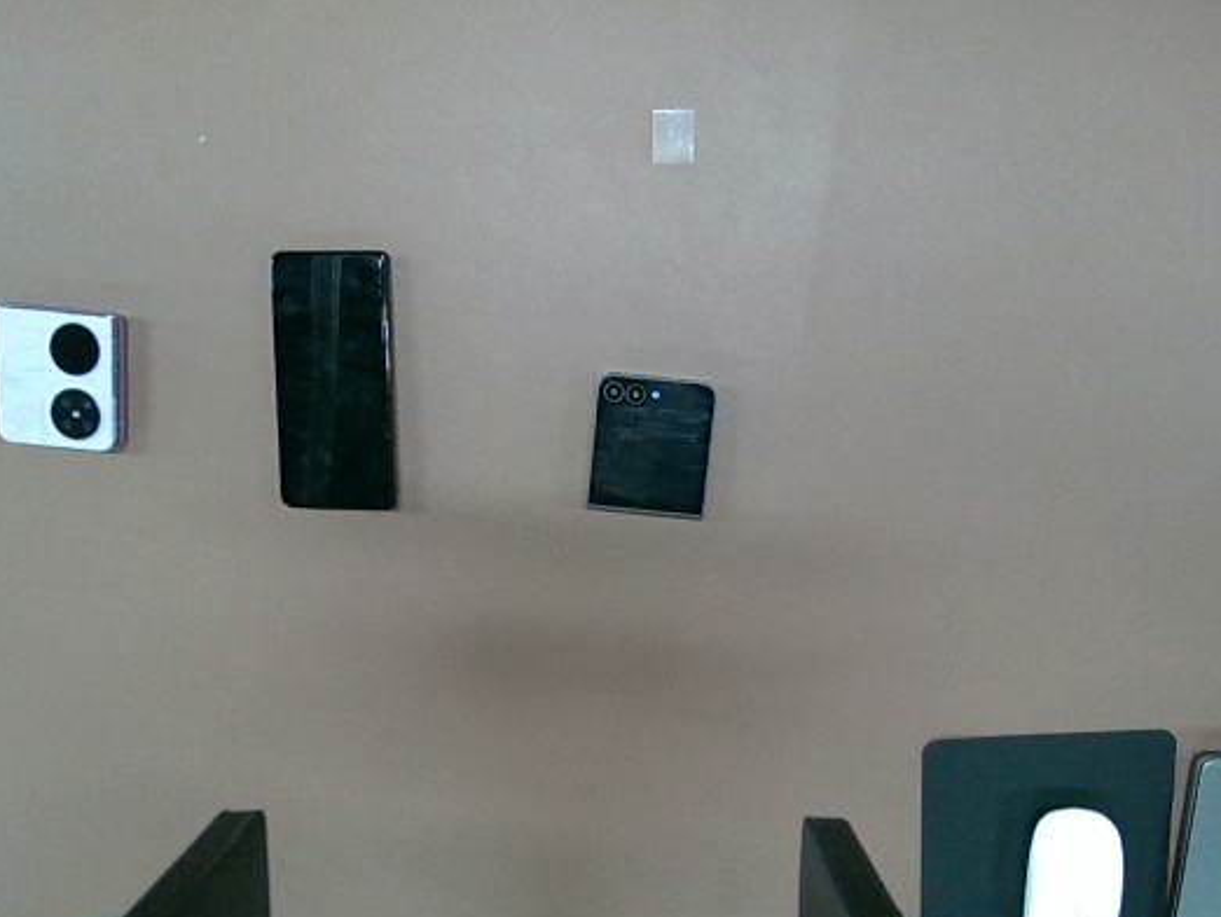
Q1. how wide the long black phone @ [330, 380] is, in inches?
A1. about 2.9 in

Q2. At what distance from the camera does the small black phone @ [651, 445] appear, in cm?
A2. about 55.5 cm

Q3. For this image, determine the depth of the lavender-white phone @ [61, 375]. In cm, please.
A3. about 55.4 cm

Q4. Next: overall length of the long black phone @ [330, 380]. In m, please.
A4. about 0.156 m

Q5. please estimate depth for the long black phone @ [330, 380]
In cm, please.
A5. about 55.2 cm

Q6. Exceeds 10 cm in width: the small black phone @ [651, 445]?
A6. no

